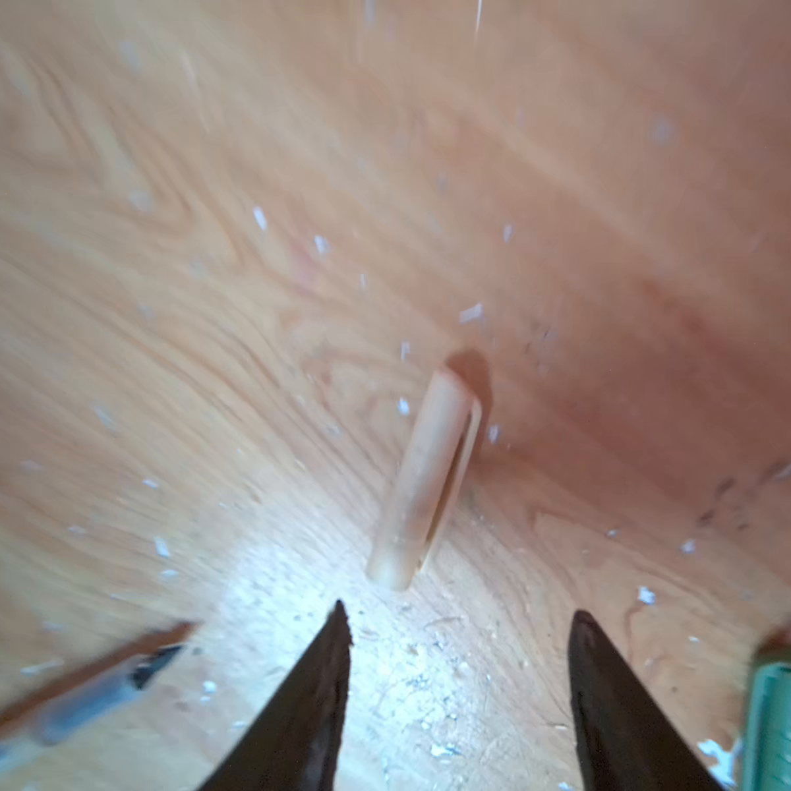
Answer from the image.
If the column index for the green cap located at (782, 719) were accidentally copied from the beige cap located at (426, 480), would it be too large or too small, with columns numbered left to right?

too small

To close the sideways distance to the green cap located at (782, 719), should the arm shift right or left as seen by the wrist camera?

right

